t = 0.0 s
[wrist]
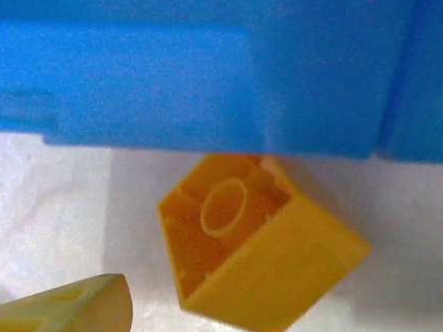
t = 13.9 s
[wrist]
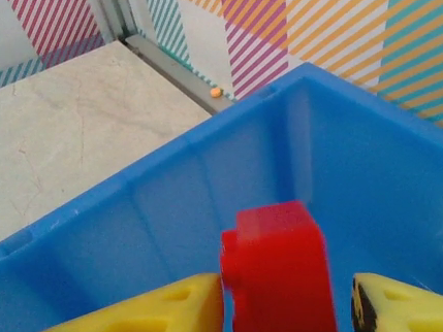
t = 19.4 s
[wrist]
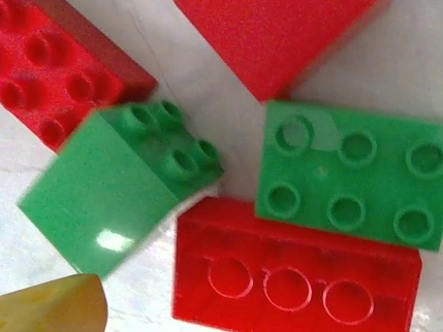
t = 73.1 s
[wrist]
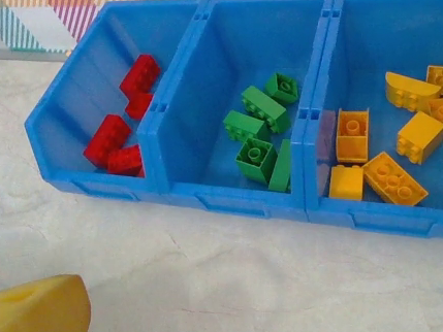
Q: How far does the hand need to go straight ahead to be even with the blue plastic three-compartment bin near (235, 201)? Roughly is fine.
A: About 26 cm.
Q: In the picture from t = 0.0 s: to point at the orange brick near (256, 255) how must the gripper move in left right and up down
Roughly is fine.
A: 1 cm left and 2 cm up should do it.
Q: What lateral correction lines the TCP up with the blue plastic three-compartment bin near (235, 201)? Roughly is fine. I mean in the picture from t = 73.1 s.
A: For the blue plastic three-compartment bin near (235, 201): 5 cm left.
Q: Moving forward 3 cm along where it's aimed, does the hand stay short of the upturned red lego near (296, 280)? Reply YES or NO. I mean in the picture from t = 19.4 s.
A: NO
